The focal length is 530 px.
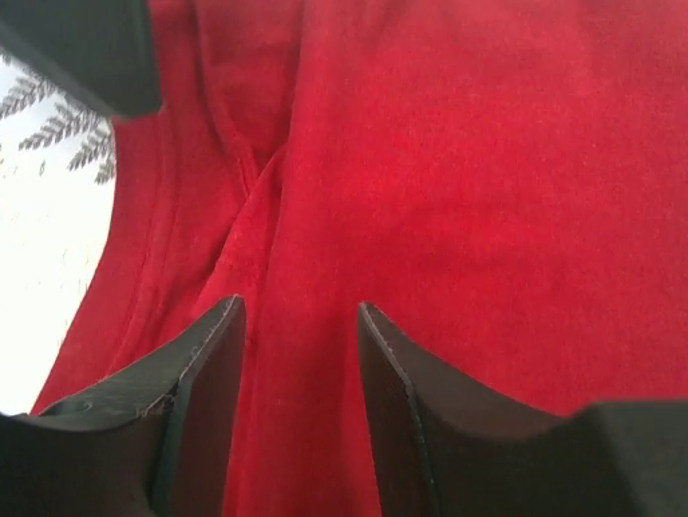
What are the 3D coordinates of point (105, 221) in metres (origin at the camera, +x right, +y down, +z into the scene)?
(-0.091, -0.014, 0.192)

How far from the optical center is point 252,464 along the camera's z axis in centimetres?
16.0

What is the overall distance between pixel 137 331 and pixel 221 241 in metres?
0.04

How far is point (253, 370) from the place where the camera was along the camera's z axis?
0.17m

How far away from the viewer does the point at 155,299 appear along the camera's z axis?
6.97 inches

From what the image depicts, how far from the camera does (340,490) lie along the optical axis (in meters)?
0.16

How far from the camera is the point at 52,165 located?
0.627 ft

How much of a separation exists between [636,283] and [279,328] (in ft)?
0.37

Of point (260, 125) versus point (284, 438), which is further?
point (260, 125)

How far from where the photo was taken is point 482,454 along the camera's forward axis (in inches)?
1.83

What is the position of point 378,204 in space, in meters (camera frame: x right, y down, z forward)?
(0.011, -0.018, 0.172)

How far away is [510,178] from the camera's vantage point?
0.18 m

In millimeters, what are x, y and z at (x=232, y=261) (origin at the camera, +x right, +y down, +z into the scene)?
(-37, 1, 172)

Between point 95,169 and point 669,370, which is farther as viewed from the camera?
point 95,169

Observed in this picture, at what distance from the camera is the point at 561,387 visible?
165 mm

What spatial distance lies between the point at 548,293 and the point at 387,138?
7.3 centimetres

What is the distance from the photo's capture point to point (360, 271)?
0.17 metres

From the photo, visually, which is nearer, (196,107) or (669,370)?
(669,370)

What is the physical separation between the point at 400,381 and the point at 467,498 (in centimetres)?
3.3

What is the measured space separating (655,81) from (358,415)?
152mm

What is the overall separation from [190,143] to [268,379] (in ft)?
0.30
